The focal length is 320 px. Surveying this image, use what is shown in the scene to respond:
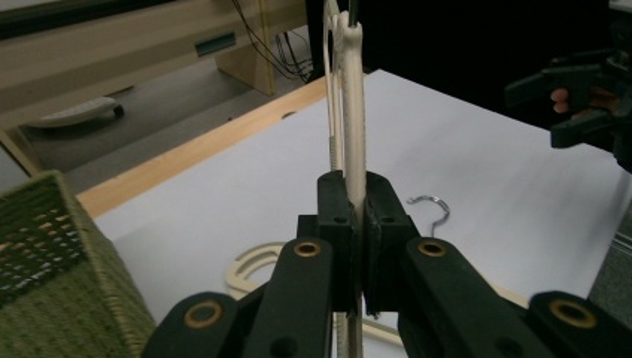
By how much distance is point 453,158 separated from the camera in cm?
50.3

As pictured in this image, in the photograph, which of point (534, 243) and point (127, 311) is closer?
point (127, 311)

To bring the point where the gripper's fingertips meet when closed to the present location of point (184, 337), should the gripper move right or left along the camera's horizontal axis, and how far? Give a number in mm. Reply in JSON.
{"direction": "left", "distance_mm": 31}

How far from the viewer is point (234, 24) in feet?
5.125

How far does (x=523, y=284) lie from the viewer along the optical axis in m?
0.348

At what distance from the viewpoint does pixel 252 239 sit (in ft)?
1.326

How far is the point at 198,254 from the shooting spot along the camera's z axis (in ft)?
1.279

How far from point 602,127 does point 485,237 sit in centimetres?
17.5

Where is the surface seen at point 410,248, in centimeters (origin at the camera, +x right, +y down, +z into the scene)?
(2.1, 1.6, 7.3)

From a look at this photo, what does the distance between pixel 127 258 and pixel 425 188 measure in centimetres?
39.9

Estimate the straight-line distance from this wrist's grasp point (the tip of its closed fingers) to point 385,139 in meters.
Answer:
0.452

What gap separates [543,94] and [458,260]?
35.9 centimetres

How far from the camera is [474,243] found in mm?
389

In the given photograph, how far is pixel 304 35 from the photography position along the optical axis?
2.007 metres

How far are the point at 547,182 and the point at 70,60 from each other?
4.927 feet

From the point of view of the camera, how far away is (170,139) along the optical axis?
5.282 feet

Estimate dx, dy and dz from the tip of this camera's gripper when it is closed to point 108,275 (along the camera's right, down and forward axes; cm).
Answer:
(-17.1, 6.7, 13.4)

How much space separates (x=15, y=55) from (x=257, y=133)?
3.558 feet

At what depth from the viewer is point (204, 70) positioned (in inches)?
85.29

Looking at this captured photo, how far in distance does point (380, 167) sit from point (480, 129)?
20.9 centimetres

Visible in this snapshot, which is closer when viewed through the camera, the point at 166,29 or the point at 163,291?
the point at 163,291

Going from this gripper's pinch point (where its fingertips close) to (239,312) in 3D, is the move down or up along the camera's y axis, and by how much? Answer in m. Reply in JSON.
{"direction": "down", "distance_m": 0.017}

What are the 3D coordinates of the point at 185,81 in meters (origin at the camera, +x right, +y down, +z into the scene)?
(-0.840, -0.627, 2.066)

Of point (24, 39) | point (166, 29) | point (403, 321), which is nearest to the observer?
point (403, 321)

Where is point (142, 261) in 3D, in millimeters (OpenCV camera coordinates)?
(-208, 99, 384)

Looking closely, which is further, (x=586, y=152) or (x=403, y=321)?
(x=586, y=152)

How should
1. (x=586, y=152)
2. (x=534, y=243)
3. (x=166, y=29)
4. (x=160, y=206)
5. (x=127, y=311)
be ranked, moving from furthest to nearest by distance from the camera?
1. (x=166, y=29)
2. (x=586, y=152)
3. (x=160, y=206)
4. (x=534, y=243)
5. (x=127, y=311)
